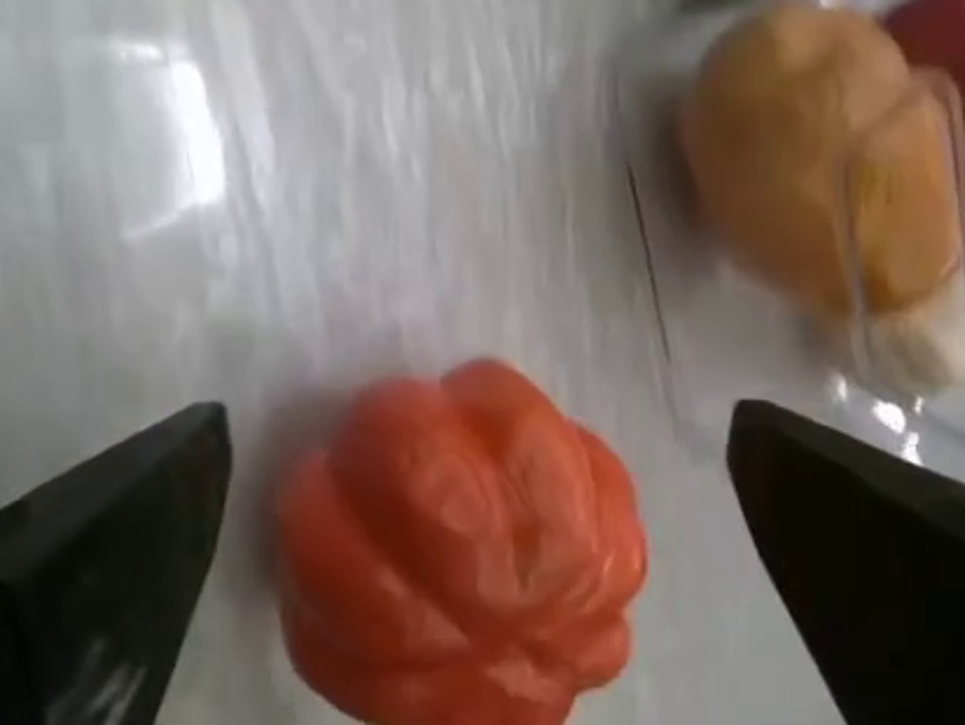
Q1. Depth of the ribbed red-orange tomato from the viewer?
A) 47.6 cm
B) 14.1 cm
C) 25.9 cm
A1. B

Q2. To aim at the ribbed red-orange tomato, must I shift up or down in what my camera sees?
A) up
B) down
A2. B

